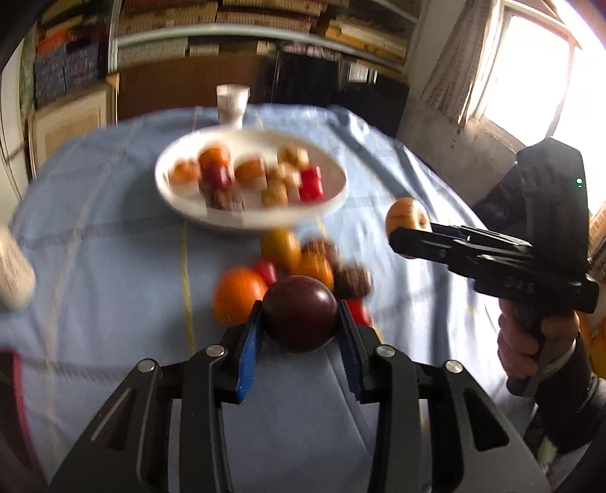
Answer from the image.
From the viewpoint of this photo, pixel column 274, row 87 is 1032 mm away.
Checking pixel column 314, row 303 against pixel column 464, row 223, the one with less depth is pixel column 314, row 303.
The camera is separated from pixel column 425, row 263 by 275 mm.
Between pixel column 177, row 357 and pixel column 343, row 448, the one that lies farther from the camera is pixel column 177, row 357.
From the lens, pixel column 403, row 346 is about 189 mm away.
